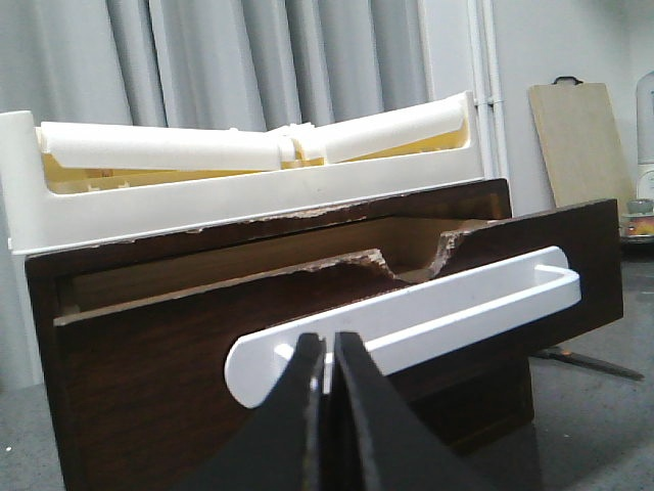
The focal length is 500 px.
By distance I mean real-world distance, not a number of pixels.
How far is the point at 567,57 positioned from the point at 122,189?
1.314 m

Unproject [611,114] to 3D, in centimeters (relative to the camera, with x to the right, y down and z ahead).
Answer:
(75.4, -29.4, 135.1)

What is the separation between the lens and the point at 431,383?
253 millimetres

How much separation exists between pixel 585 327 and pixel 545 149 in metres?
1.027

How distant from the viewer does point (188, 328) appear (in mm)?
193

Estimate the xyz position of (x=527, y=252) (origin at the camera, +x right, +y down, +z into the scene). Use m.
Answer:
(0.112, 0.015, 0.284)

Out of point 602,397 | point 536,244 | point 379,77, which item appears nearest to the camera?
point 536,244

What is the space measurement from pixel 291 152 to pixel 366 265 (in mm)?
126

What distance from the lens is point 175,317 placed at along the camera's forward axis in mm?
191

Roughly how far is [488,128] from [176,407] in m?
1.096

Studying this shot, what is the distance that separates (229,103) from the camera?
2.810 feet

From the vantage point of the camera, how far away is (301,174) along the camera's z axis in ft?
1.080

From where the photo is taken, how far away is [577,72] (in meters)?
1.319

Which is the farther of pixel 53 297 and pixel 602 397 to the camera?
pixel 602 397

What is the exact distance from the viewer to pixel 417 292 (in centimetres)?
24.0

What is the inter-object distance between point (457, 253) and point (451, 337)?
5.5 cm

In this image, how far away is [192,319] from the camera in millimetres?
194

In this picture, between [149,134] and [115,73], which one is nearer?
[149,134]

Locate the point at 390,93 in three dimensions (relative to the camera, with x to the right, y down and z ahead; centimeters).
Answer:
(13.3, -27.7, 106.2)

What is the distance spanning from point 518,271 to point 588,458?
0.687ft

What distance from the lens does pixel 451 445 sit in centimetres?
38.5

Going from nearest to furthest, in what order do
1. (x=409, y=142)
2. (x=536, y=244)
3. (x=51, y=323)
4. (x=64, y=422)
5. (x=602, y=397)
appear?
(x=64, y=422)
(x=51, y=323)
(x=536, y=244)
(x=409, y=142)
(x=602, y=397)
